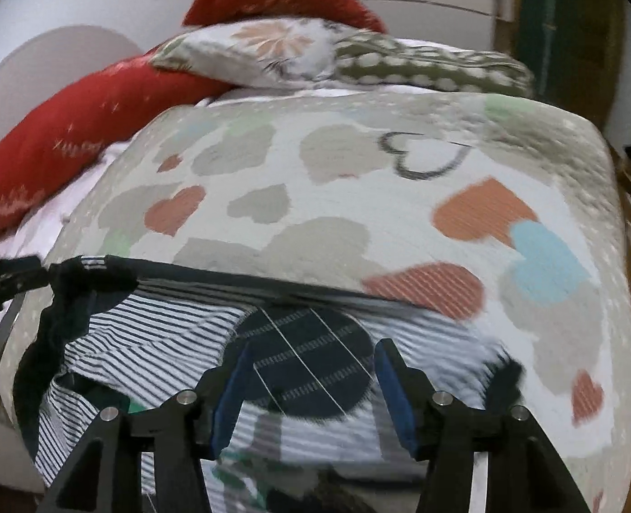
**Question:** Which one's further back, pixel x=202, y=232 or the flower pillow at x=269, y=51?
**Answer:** flower pillow at x=269, y=51

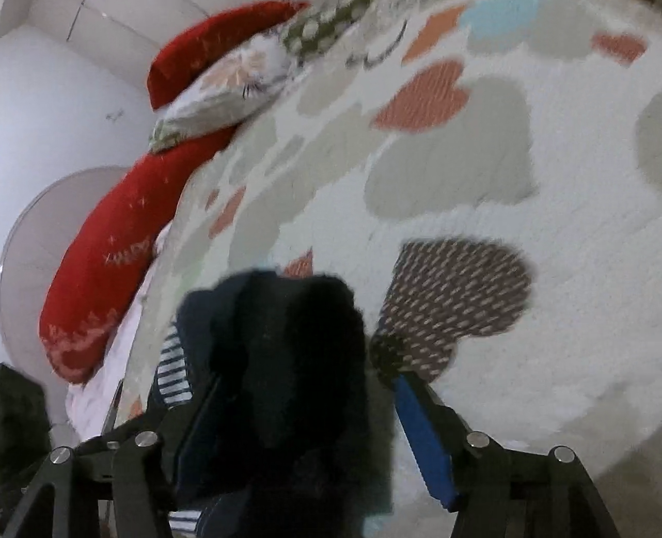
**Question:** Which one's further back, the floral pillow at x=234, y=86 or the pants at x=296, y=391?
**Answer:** floral pillow

